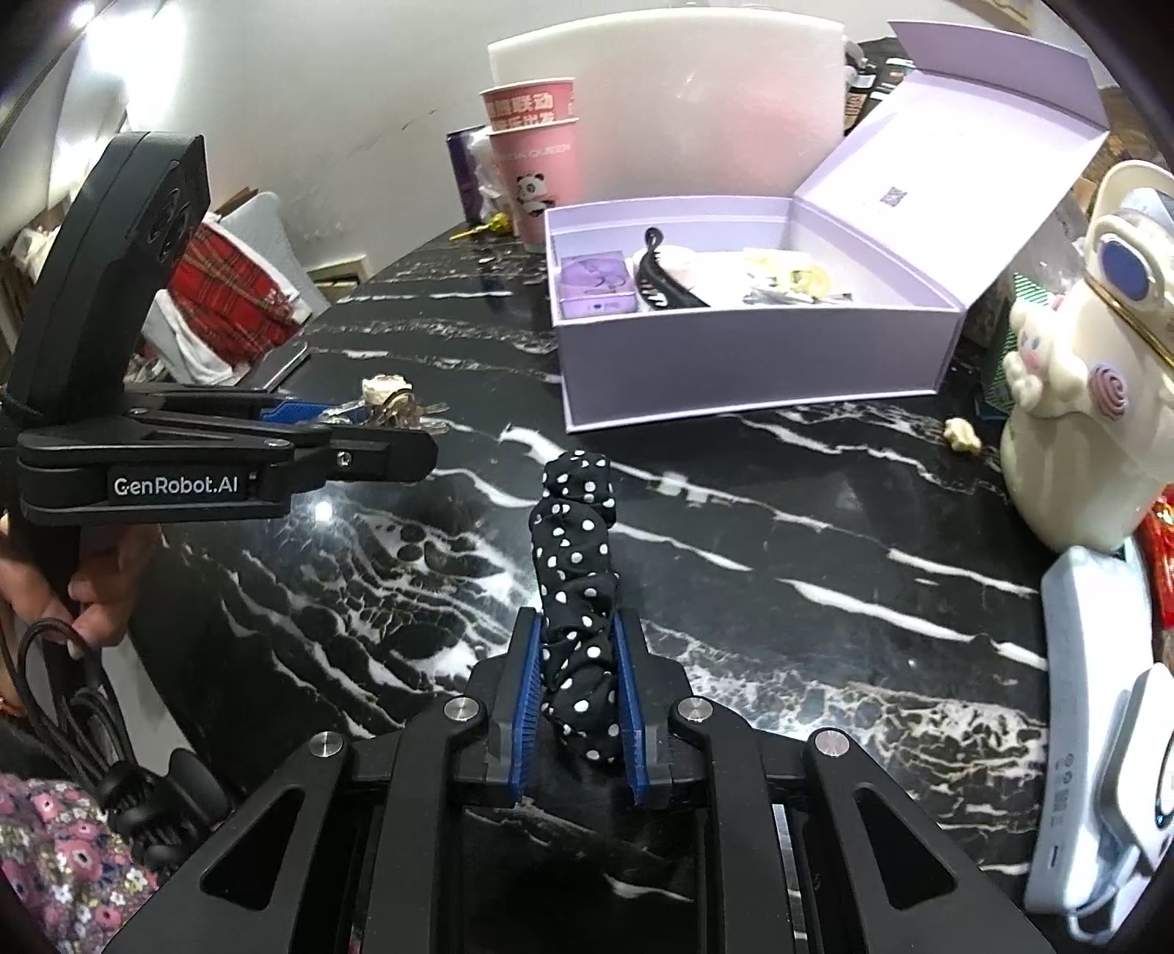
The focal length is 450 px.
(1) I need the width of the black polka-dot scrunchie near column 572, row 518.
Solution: About 1.9 centimeters.
